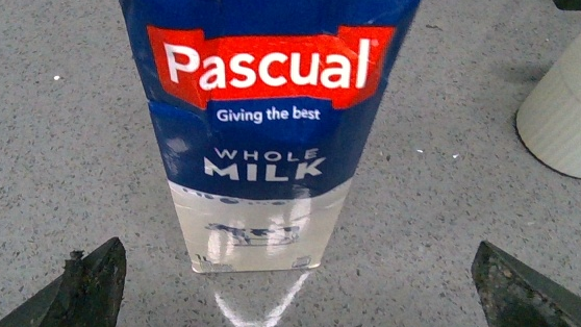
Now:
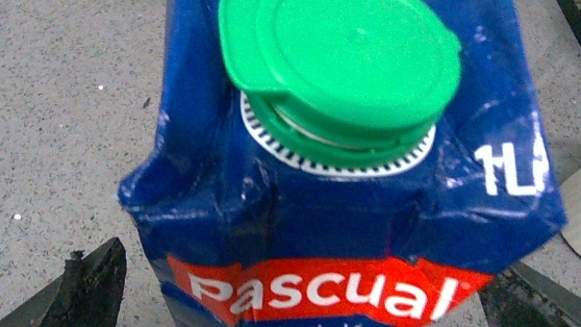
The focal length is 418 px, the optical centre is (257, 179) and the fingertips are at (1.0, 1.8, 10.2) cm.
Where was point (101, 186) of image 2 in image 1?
[97, 128]
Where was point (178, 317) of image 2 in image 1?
[166, 138]
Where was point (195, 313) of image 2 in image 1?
[176, 117]
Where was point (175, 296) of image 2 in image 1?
[160, 98]
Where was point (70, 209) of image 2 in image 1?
[70, 148]
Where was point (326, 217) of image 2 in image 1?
out of view
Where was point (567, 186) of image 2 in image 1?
[529, 102]
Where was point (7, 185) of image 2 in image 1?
[11, 132]
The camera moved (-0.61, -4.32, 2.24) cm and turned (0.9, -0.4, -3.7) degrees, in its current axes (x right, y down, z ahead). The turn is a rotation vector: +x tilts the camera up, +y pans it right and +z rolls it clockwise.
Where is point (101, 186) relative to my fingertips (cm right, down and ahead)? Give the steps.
Same point in image 1: (97, 128)
Lens distortion: small
Without the rotation = (97, 128) rotated by (-0.9, 0.4, 3.7) degrees = (104, 125)
Disparity in y = 125 - 186 = -61 px
Pixels from centre = 125 - 179 = -54 px
Depth = (focal length * move down - pixels from centre * move ahead) / disparity = (418 * (-4.32) - (-54) * 2.24) / (-61) = (-1805.76 - (-120.96)) / (-61) = -1684.8 / (-61) = 27.6 cm
Right of the camera = (x - centre x) * depth / focal length = (101 - 257) * 27.6 / 418 = -10.3 cm
Down from the camera = (y - centre y) * depth / focal length = (186 - 179) * 27.6 / 418 = 0.5 cm
Offset = (right, down, depth) - fingertips = (-10.3, 0.5, 27.6) - (1.0, 1.8, 10.2) = (-11.3, -1.3, 17.4) cm
If I closed now, would that point be between the fingertips? no
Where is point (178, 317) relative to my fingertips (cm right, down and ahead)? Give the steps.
Same point in image 1: (166, 138)
Lens distortion: small
Without the rotation = (166, 138) rotated by (-0.9, 0.4, 3.7) degrees = (172, 139)
Disparity in y = 139 - 317 = -178 px
Pixels from centre = 139 - 179 = -40 px
Depth = (focal length * move down - pixels from centre * move ahead) / disparity = (418 * (-4.32) - (-40) * 2.24) / (-178) = (-1805.76 - (-89.6)) / (-178) = -1716.16 / (-178) = 9.6 cm
Right of the camera = (x - centre x) * depth / focal length = (178 - 257) * 9.6 / 418 = -1.8 cm
Down from the camera = (y - centre y) * depth / focal length = (317 - 179) * 9.6 / 418 = 3.2 cm
Offset = (right, down, depth) - fingertips = (-1.8, 3.2, 9.6) - (1.0, 1.8, 10.2) = (-2.8, 1.4, -0.6) cm
If I closed now, would that point be between the fingertips? maybe
